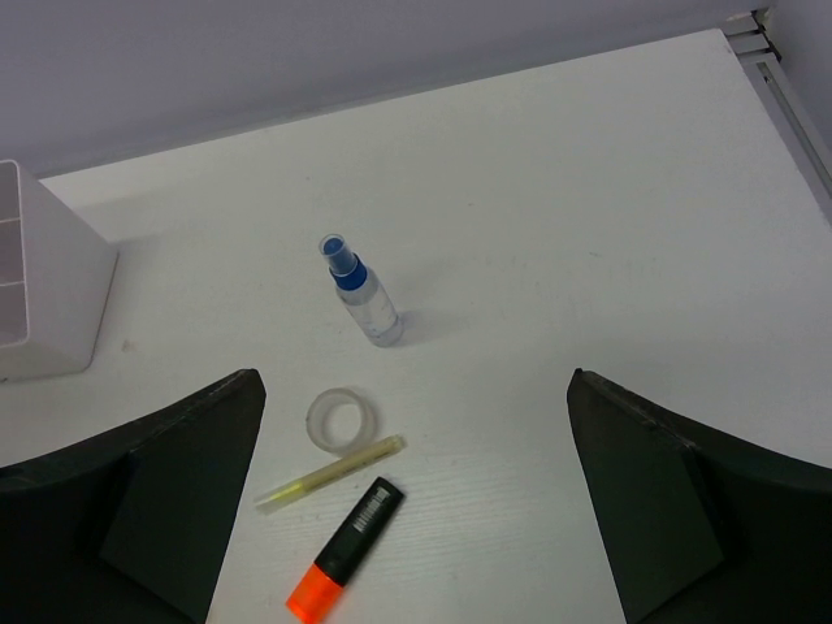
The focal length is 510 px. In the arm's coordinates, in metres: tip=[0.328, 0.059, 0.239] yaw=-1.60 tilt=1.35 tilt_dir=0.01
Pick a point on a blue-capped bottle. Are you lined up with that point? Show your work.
Blue-capped bottle: pixel (359, 289)
Where the gripper would land if lowered straight down: (487, 498)
Offset right in the image ≈ -0.071 m
Offset up in the image ≈ 0.127 m
Image right, in the arm's axes = (cos(yaw), sin(yaw)) = (cos(-1.60), sin(-1.60)) = (-0.029, -1.000)
Image up, in the arm's axes = (-sin(yaw), cos(yaw)) = (1.000, -0.029)
Move = offset right × image right + offset up × image up = -0.071 × (-0.029, -1.000) + 0.127 × (1.000, -0.029) = (0.129, 0.067) m
Target = tip + move = (0.328, 0.059) + (0.129, 0.067) = (0.457, 0.126) m
Distance to move = √(0.129² + 0.067²) = 0.145 m
Lined up (within 0.02 m)? 0.145 ≥ 0.02, so no
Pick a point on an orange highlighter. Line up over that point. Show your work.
Orange highlighter: pixel (319, 590)
Where the gripper would land if lowered straight down: (487, 498)
Offset right in the image ≈ -0.114 m
Offset up in the image ≈ -0.057 m
Image right, in the arm's axes = (cos(yaw), sin(yaw)) = (cos(-1.60), sin(-1.60)) = (-0.029, -1.000)
Image up, in the arm's axes = (-sin(yaw), cos(yaw)) = (1.000, -0.029)
Move = offset right × image right + offset up × image up = -0.114 × (-0.029, -1.000) + (-0.057) × (1.000, -0.029) = (-0.054, 0.116) m
Target = tip + move = (0.328, 0.059) + (-0.054, 0.116) = (0.274, 0.175) m
Distance to move = √((-0.054)² + 0.116²) = 0.128 m
Lined up to begin with (within 0.02 m)? 0.128 ≥ 0.02, so no
